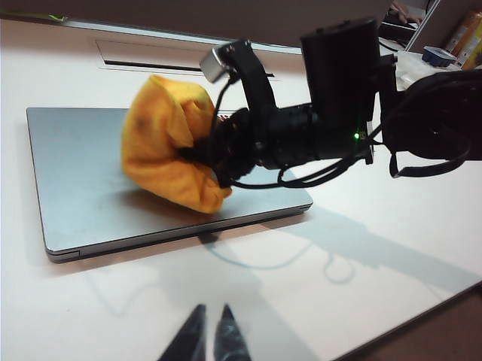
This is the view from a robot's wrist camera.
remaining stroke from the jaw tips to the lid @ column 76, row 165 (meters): 0.286
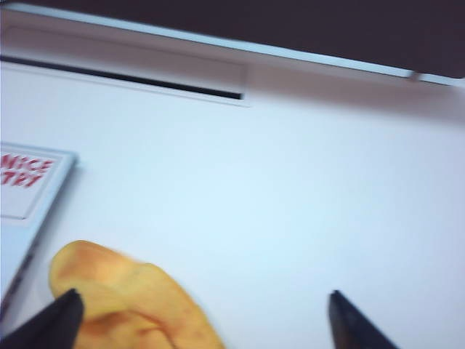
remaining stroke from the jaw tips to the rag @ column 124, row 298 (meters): 0.095
